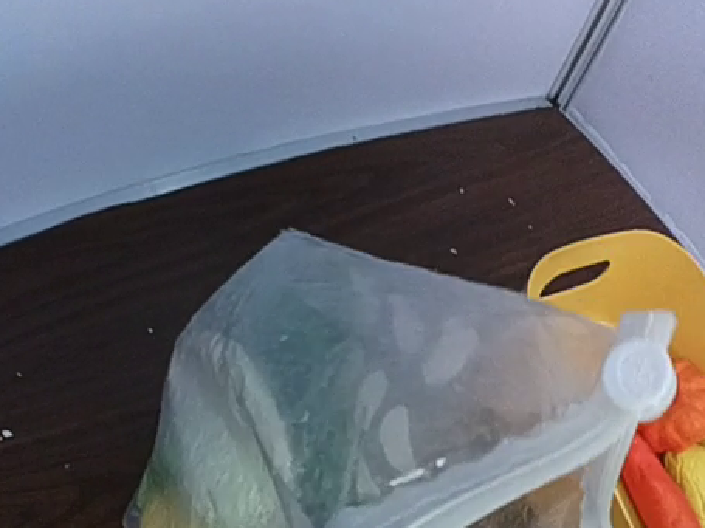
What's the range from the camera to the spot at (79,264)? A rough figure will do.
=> 0.40 m.
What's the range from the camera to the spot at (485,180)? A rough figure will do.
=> 0.56 m.
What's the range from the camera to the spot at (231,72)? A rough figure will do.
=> 0.44 m.
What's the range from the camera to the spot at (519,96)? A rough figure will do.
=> 0.69 m.
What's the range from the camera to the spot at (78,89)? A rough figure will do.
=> 0.36 m.
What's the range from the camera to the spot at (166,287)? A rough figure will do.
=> 0.40 m.
